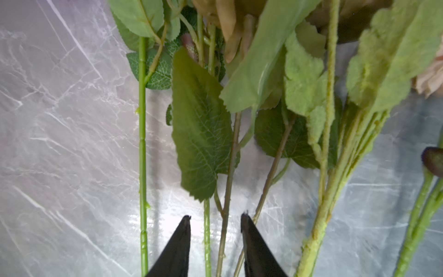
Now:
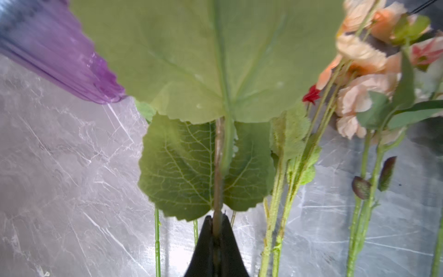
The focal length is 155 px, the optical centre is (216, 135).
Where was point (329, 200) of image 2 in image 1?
[381, 177]
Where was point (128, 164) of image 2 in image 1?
[93, 112]
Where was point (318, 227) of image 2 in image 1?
[363, 211]
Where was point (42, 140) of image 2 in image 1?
out of view
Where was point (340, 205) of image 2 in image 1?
[393, 184]
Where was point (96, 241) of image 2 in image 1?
[40, 229]
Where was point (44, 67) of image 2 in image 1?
out of view
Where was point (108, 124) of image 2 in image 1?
[52, 41]
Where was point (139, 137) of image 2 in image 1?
[111, 69]
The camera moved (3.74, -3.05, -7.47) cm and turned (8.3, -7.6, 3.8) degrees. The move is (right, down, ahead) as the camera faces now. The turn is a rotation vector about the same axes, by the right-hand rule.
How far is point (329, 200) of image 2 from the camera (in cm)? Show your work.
Same point in image 1: (381, 177)
Lens distortion: small
Corrected for the turn = (381, 177) rotated by (-8.3, 7.6, -3.8) degrees = (448, 198)
Disparity in x = 448 - 329 = 119 px
Pixels from centre = 448 - 216 = 232 px
Depth = (focal length × move right - pixels from centre × move ahead) / disparity = (155 × 3.74 - 232 × (-7.47)) / 119 = (579.7 - (-1733.04)) / 119 = 2312.74 / 119 = 19.4 cm
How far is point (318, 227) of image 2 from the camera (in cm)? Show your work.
Same point in image 1: (363, 211)
Lens distortion: small, but non-square pixels can throw off triangulation
Depth ≈ 19.3 cm
